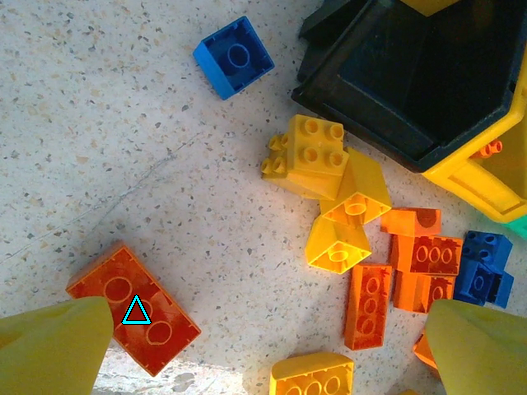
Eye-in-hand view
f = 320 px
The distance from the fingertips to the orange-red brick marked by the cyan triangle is ten centimetres.
